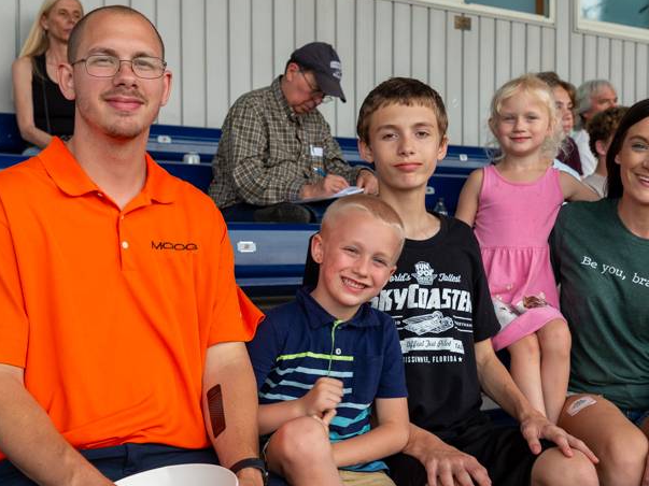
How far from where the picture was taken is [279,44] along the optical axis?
5650mm

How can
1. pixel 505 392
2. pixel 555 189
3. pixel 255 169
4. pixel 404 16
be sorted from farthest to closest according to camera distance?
pixel 404 16
pixel 255 169
pixel 555 189
pixel 505 392

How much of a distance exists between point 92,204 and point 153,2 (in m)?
4.02

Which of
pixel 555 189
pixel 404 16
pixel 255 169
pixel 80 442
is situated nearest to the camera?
pixel 80 442

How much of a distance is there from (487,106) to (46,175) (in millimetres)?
5371

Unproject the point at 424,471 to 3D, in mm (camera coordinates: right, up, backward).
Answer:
(204, -465, -1718)

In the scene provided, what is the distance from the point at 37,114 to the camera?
4262 millimetres

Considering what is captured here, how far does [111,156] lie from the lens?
5.15 ft

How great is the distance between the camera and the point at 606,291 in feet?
7.12

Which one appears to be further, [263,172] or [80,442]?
[263,172]

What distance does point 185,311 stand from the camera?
1566 millimetres

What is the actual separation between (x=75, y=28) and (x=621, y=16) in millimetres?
6428

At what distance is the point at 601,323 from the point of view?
2157mm

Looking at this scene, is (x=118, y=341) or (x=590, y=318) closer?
(x=118, y=341)

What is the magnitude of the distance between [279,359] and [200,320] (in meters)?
0.19

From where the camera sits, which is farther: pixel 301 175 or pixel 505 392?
pixel 301 175

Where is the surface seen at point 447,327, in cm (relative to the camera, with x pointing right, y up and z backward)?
(28, -19, -193)

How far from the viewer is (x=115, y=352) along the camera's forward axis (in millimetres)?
1473

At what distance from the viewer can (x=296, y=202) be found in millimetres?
3226

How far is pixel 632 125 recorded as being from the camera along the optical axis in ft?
7.28

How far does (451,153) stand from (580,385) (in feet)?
11.8

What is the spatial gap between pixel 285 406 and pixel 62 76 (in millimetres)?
744

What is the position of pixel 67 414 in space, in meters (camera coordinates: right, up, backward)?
(-0.43, -0.29, -1.44)
